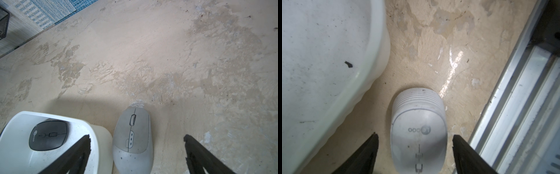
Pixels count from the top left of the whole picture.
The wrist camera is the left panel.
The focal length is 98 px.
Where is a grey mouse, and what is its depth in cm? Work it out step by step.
Pixel: (132, 135)
Endpoints: (113, 140), (152, 140)
Apparent size = 152 - 113 = 39 px
Real size ≈ 6.3 cm
Depth = focal length × real size / apparent size = 98 × 6.3 / 39 = 15.8 cm
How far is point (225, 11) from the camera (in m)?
0.21
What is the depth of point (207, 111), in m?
0.16
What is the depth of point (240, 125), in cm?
14.6
